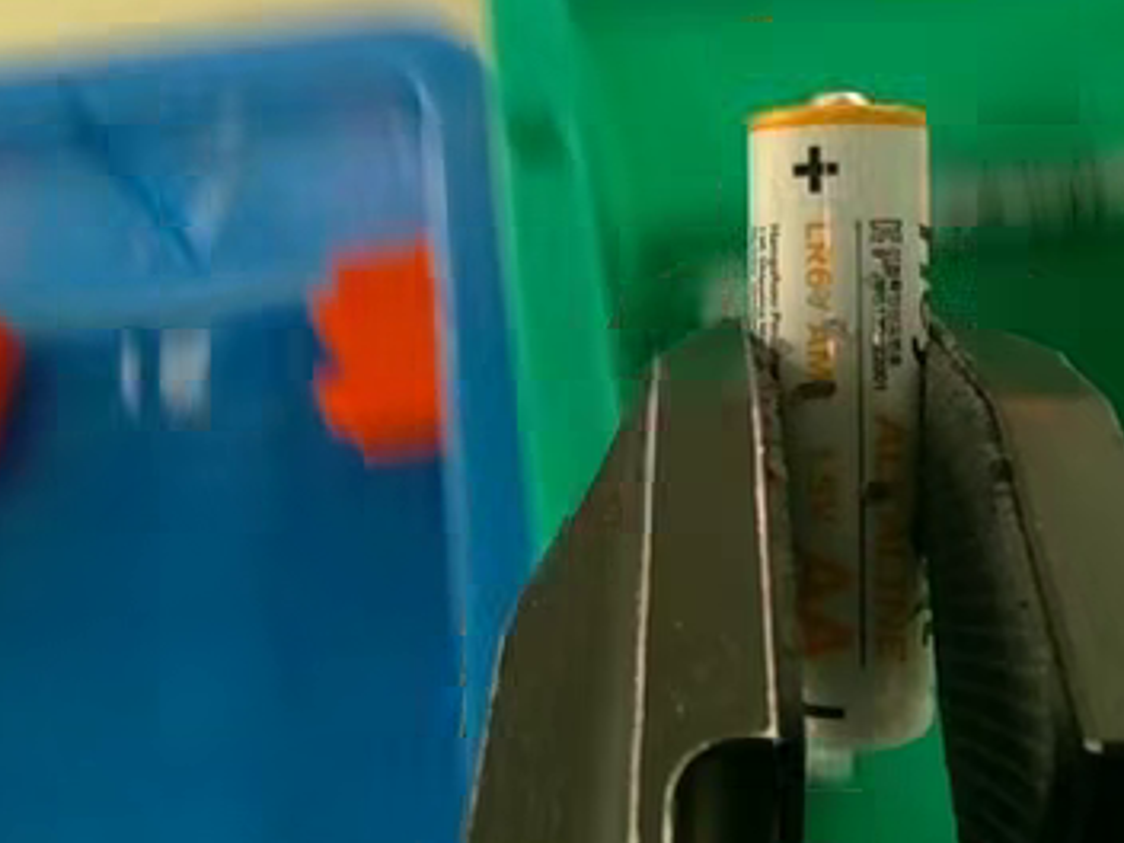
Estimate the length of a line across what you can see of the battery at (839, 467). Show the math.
True size ≈ 4.7 cm
Endpoints: (837, 94), (841, 751)
Size in pixels = sqrt((841 - 837)^2 + (751 - 94)^2) = 657 px
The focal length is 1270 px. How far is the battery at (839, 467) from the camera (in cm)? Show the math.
Distance from the camera = focal length * true size / size in pixels = 1270 * 4.7 / 657 = 9.1 cm
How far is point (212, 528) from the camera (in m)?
0.21
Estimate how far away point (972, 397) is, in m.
0.08
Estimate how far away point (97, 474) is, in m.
0.21
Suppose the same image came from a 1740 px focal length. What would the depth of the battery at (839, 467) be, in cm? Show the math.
Distance from the camera = focal length * true size / size in pixels = 1740 * 4.7 / 657 = 12.4 cm
